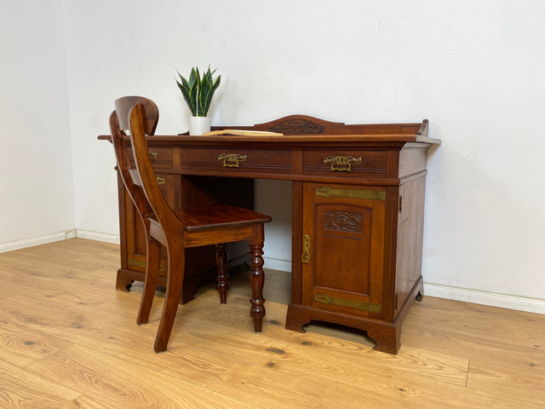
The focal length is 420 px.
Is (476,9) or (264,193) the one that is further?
(264,193)

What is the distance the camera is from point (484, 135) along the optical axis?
192 centimetres

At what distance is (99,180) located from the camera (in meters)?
3.18

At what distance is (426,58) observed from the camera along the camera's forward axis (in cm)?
198

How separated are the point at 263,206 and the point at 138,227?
28.6 inches

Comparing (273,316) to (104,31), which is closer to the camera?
(273,316)

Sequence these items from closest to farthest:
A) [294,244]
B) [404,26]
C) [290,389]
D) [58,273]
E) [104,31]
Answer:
[290,389] → [294,244] → [404,26] → [58,273] → [104,31]

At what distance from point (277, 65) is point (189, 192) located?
2.95 feet

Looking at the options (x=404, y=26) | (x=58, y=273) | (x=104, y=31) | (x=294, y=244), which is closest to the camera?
(x=294, y=244)

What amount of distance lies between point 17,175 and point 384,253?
261 cm

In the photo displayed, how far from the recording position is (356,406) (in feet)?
3.96

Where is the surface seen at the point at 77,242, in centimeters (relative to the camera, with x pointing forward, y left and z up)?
(317, 146, -28)

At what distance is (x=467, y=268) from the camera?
2027mm

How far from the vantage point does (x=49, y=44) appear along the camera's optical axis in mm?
3061

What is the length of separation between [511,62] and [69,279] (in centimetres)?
242

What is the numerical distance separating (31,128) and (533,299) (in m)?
3.21

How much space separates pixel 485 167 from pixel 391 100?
0.54m

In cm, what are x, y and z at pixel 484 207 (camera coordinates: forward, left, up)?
(196, -98, -1)

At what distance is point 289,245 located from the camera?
2.46m

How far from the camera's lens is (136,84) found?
113 inches

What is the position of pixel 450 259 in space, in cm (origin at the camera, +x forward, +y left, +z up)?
(206, -86, -27)

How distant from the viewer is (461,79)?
1927mm

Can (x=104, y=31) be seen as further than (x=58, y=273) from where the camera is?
Yes
